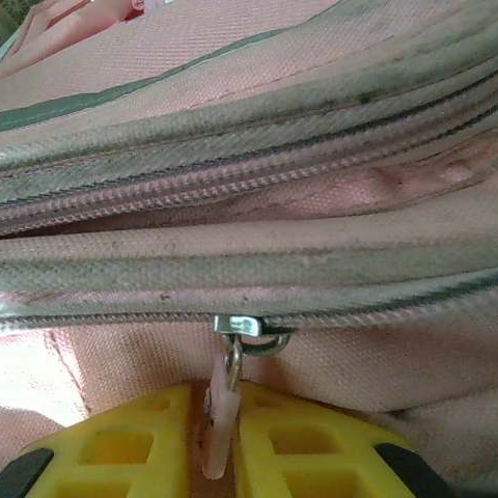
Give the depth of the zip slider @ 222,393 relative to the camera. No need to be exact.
approx. 8cm
